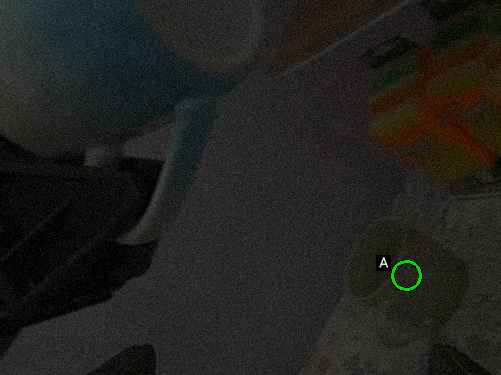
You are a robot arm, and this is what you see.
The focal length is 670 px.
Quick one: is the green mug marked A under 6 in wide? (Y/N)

Y

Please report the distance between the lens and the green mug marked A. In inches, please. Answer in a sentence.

The distance from the camera to the green mug marked A is 23.9 in.

